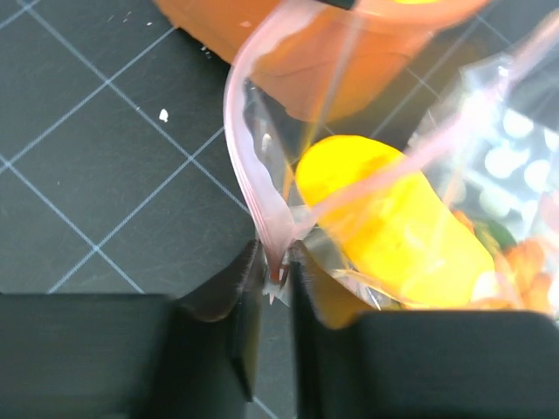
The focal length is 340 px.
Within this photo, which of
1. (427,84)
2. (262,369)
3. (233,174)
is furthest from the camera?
(427,84)

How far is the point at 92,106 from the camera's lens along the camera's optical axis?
0.297 meters

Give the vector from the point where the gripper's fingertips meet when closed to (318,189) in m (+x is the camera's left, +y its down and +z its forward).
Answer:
(-0.023, -0.029, 0.039)

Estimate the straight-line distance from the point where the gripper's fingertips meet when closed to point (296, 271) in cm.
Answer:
4.4

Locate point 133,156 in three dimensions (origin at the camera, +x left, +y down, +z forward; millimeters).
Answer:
(127, -45, 293)

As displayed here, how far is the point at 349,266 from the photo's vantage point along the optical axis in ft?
0.596

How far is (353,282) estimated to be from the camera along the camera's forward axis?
180 millimetres

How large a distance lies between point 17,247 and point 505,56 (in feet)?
1.622

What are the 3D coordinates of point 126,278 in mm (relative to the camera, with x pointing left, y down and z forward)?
(125, 56, 275)

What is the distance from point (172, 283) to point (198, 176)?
9.2cm

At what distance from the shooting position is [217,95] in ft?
1.026

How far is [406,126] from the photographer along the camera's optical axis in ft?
1.077

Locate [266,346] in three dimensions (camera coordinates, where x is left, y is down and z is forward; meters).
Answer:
(0.011, 0.112, 0.278)

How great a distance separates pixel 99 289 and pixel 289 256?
0.695 ft

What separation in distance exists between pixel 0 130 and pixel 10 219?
0.078m

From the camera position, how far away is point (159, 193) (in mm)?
290

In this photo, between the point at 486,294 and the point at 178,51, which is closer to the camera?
the point at 486,294

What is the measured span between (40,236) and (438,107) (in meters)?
0.376

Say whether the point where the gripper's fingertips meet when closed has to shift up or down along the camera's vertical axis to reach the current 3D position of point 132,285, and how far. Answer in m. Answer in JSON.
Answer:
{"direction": "down", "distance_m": 0.044}

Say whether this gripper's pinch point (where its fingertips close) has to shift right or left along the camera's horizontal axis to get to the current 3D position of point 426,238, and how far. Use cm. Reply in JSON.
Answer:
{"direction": "right", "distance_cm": 8.0}

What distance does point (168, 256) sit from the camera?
28.2cm

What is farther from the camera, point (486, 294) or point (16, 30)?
point (16, 30)

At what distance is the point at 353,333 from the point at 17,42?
391mm

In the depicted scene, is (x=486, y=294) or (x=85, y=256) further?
(x=85, y=256)

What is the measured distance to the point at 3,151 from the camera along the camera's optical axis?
11.09 inches

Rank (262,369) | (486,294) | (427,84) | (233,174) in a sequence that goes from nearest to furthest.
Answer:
(486,294), (262,369), (233,174), (427,84)

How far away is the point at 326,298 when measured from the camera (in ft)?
0.280
